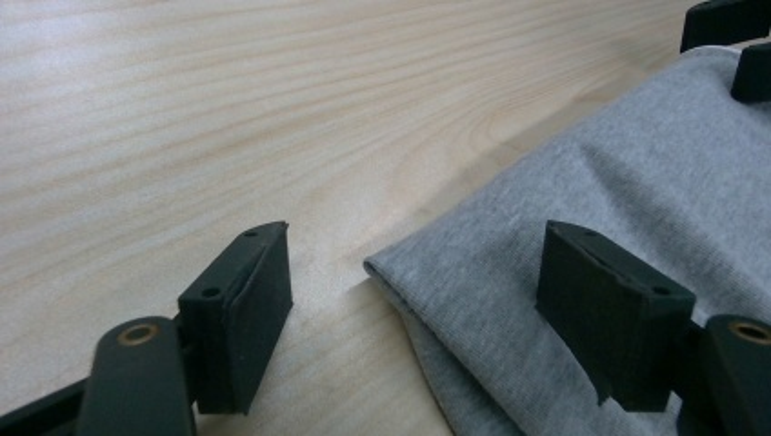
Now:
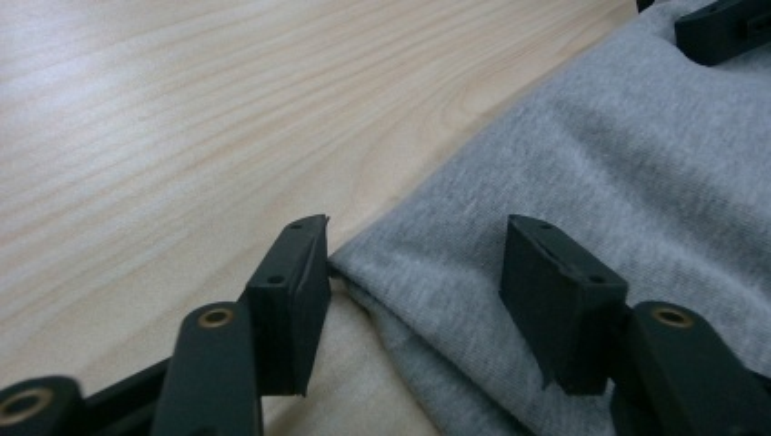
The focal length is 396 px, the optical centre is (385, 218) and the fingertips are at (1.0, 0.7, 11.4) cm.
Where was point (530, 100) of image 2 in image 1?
[566, 139]
